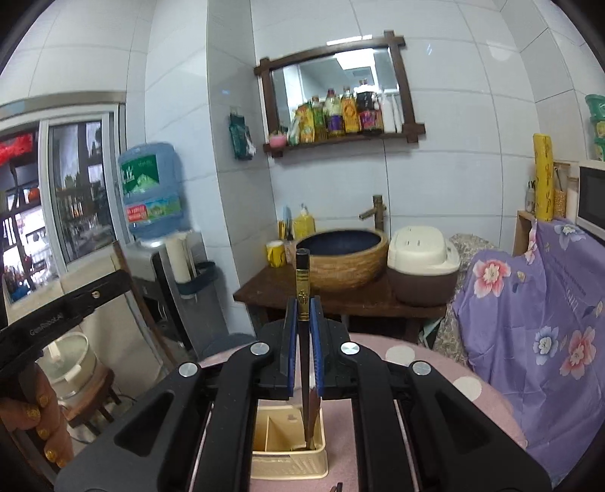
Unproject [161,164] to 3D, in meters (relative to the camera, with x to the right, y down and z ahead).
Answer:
(-0.553, -0.312, 0.749)

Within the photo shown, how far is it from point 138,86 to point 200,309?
1233mm

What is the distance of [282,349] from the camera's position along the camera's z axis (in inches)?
3.15

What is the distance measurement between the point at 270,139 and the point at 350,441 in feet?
3.755

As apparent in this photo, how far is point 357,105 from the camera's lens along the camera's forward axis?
2.741 ft

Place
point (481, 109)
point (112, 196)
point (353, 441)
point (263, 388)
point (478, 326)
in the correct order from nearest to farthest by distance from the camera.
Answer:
point (263, 388) → point (353, 441) → point (478, 326) → point (481, 109) → point (112, 196)

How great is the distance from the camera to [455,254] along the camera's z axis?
622mm

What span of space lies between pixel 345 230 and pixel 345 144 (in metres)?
0.403

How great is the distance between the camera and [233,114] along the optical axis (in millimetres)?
869

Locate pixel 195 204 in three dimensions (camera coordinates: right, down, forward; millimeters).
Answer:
(-459, -171, 909)

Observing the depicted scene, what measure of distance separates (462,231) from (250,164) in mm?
1048

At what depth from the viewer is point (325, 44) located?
840mm

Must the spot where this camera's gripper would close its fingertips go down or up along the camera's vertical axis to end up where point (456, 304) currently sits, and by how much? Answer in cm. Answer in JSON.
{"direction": "down", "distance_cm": 15.0}

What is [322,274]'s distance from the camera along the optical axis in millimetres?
760

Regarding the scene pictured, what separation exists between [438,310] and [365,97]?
2.782 feet

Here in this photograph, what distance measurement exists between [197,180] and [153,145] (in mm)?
248

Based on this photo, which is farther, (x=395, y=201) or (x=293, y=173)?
(x=293, y=173)

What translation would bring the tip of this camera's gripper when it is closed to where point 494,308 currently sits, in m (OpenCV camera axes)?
(0.560, 0.151, 0.364)

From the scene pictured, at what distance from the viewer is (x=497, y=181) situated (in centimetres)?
77.0

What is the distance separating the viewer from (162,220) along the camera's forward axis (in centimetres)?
79.2

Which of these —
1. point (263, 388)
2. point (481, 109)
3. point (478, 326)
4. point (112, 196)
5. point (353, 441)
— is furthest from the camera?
point (112, 196)

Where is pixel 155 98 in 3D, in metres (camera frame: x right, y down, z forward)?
(-0.748, -0.738, 0.827)

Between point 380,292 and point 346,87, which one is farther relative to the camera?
point 346,87

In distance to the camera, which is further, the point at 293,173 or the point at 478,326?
the point at 293,173

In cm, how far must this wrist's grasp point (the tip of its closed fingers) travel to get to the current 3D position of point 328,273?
62.9

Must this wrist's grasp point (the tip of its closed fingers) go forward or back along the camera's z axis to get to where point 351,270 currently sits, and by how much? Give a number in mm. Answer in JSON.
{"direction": "forward", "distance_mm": 608}

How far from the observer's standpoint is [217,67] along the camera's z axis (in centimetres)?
74.5
